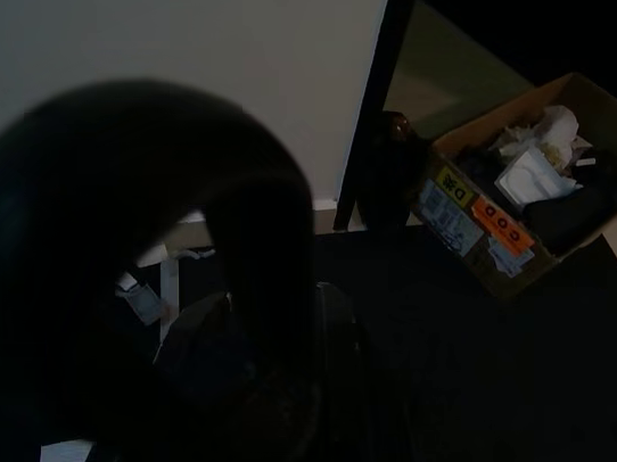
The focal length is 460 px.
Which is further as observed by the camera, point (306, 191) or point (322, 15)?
point (322, 15)

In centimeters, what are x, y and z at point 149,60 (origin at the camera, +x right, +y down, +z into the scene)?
(-18.2, -19.5, 52.8)

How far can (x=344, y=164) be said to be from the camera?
29.33 inches

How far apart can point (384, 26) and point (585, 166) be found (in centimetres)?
58.6

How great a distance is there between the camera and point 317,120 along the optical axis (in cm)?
66.4

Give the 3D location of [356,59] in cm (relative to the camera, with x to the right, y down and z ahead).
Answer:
(6.1, -21.9, 58.7)

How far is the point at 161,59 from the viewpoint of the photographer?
530 millimetres

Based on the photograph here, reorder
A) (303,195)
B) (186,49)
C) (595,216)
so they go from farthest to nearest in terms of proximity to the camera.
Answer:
1. (595,216)
2. (186,49)
3. (303,195)

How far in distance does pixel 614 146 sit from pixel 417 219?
0.431m

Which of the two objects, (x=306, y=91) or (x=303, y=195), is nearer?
(x=303, y=195)

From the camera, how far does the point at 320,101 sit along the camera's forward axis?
637mm

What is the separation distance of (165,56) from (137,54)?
0.100 ft

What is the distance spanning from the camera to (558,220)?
75.1 cm

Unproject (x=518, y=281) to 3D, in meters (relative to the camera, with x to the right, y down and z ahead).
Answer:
(0.350, 0.084, 0.761)

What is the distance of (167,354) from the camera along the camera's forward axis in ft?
0.249

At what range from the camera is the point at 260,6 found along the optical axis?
19.70 inches

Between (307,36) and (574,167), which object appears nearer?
(307,36)

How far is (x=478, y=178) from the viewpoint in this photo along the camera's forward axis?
0.803m

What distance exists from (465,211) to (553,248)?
15.1cm

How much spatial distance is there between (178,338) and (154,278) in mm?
760

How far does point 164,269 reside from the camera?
0.805 meters

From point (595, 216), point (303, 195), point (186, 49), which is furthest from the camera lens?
point (595, 216)

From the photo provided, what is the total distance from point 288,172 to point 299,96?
0.584m
